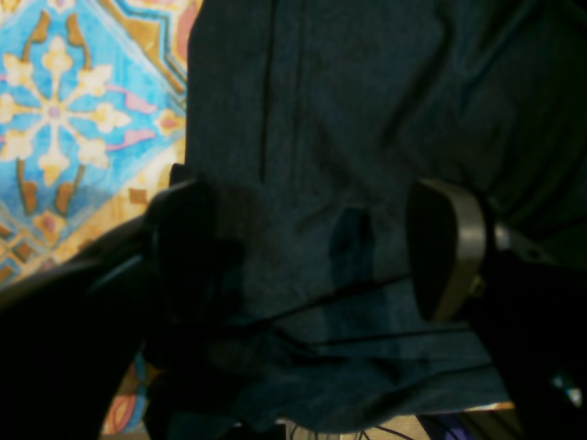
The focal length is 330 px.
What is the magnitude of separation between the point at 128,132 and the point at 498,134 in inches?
7.48

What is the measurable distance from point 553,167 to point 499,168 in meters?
0.034

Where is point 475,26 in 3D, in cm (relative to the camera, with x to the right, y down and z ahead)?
(9.7, -10.4, 17.0)

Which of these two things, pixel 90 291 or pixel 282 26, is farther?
pixel 282 26

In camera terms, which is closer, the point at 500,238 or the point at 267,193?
the point at 500,238

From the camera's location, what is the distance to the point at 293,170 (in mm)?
167

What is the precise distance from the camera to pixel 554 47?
17.4 centimetres

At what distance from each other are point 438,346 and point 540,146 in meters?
0.125

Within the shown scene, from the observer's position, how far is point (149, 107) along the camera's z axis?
0.538 ft

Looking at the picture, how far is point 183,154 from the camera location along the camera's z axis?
16.5cm

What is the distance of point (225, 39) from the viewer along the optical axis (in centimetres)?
16.2

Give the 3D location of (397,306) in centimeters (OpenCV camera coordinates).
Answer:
(5.3, 4.4, 16.4)

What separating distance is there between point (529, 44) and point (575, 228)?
4.18 inches

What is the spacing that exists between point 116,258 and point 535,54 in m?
0.222

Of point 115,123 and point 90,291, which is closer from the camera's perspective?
point 90,291

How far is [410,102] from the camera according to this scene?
17.0cm

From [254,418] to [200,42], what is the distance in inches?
7.09

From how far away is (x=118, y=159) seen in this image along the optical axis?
6.43 inches

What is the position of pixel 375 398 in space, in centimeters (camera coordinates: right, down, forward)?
(4.2, 9.1, 16.5)

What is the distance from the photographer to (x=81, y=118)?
0.162 meters

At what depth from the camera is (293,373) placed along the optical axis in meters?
0.158
